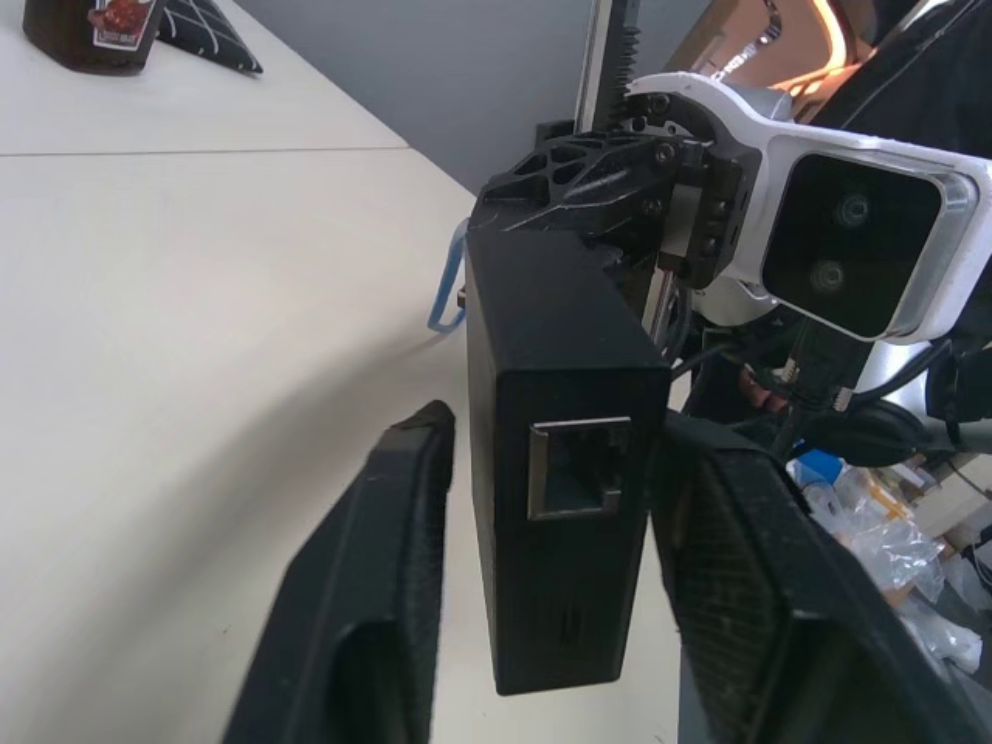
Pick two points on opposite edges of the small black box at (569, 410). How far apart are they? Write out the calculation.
Physical size: about 8.0 cm
Edges: (565, 233), (577, 684)
Size in pixels = sqrt((577 - 565)^2 + (684 - 233)^2) = 451 px
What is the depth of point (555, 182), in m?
0.142
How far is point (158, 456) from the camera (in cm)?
20.9
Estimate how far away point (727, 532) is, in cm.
6.9
